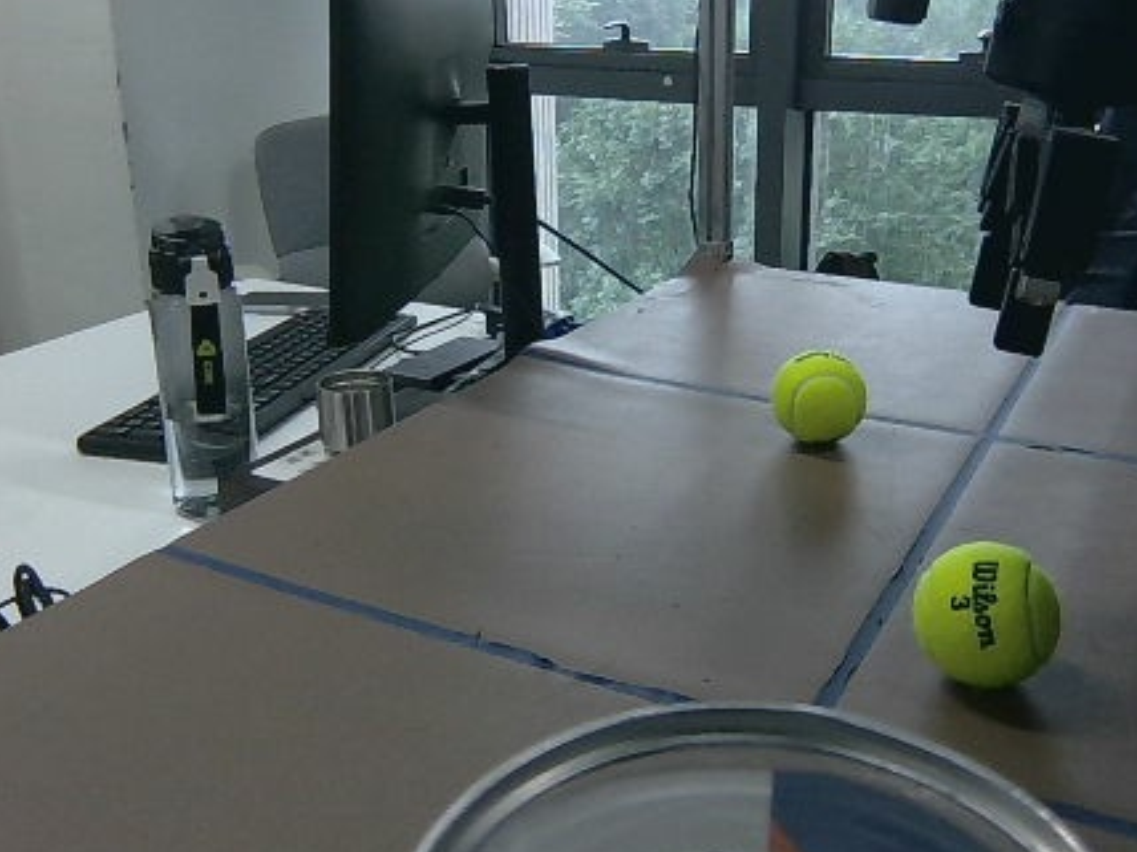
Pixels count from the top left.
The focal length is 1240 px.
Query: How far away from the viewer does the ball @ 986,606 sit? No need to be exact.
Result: That's 0.57 meters.
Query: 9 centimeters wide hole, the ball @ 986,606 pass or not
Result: yes
